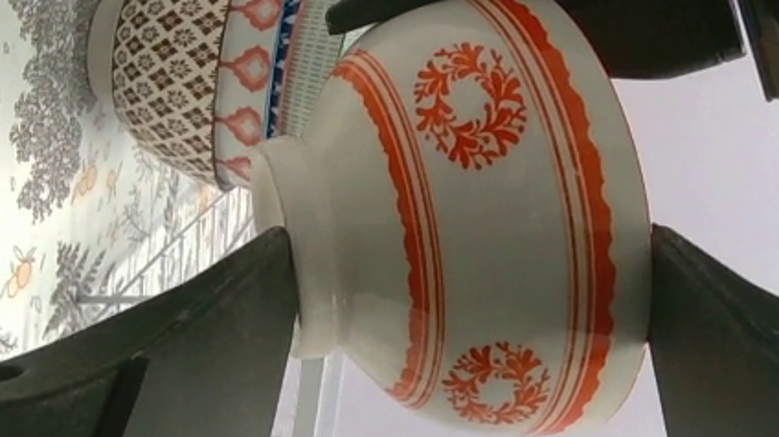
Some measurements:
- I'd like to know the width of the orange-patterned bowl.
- roughly 2.6 in
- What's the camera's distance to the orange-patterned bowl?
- The depth is 5.2 in.
